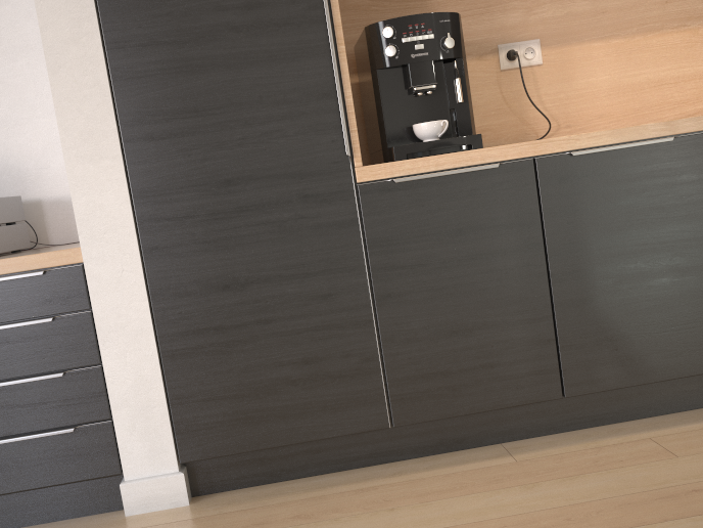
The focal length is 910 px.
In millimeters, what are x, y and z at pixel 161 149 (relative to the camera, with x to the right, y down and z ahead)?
(-505, -303, 2430)

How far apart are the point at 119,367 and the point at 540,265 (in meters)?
1.20

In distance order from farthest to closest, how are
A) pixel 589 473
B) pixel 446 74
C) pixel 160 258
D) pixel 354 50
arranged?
pixel 354 50
pixel 446 74
pixel 160 258
pixel 589 473

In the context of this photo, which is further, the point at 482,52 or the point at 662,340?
the point at 482,52

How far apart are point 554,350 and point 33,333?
4.72 ft

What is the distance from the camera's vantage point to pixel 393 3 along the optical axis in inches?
119

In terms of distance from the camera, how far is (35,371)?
2.45 metres

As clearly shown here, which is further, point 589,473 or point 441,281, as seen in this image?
point 441,281

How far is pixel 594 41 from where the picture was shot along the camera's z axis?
10.2 feet

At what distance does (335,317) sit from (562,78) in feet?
4.08

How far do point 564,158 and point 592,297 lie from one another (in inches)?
15.7

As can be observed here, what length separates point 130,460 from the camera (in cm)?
248

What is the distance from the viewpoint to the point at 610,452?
240 cm

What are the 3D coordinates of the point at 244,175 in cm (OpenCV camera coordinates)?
(-29, -24, 245)

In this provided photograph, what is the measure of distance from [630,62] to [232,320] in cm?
166

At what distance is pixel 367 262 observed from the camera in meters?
2.52

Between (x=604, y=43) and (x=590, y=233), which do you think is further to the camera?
(x=604, y=43)

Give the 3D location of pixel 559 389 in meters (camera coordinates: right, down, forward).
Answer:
(0.59, 0.36, 2.57)

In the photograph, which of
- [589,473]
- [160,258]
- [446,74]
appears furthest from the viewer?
[446,74]

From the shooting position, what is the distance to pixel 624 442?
8.09ft

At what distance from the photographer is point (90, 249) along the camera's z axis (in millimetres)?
2431

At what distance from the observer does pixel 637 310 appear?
2574 mm

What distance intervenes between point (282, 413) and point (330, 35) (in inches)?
40.8
